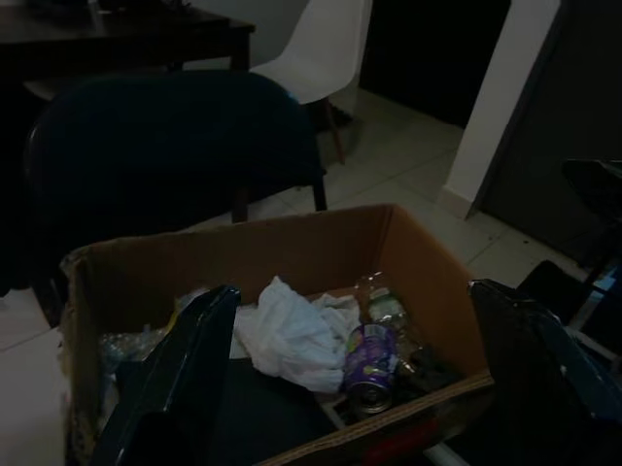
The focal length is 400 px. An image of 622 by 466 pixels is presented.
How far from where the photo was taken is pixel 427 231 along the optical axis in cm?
61.1

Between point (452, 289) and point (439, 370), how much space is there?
0.371ft

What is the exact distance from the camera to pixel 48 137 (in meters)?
0.516

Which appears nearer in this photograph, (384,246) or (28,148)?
(28,148)

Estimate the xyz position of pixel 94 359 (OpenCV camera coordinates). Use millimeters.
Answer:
(-258, 145, 468)

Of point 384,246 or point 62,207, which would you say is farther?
point 384,246

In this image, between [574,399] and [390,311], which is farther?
[390,311]

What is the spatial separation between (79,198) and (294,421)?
0.408m

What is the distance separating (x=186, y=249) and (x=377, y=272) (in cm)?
33.3

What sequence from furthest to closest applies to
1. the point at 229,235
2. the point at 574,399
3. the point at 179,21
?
the point at 179,21, the point at 229,235, the point at 574,399

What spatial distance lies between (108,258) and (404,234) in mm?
430

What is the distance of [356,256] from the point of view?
2.268 feet

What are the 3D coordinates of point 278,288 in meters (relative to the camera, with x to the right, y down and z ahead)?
(-0.052, 0.075, 0.561)

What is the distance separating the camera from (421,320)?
636 millimetres

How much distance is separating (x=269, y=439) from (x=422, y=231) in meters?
0.358

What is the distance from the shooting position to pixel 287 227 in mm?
608

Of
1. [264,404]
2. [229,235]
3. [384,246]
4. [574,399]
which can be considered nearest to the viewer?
[574,399]

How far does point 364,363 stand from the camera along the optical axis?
50.3cm

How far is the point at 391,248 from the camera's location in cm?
68.0

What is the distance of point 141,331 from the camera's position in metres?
0.579

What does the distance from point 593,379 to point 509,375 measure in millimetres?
21

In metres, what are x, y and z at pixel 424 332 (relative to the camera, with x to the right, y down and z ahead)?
(0.169, 0.153, 0.630)

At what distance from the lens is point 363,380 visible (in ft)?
1.579
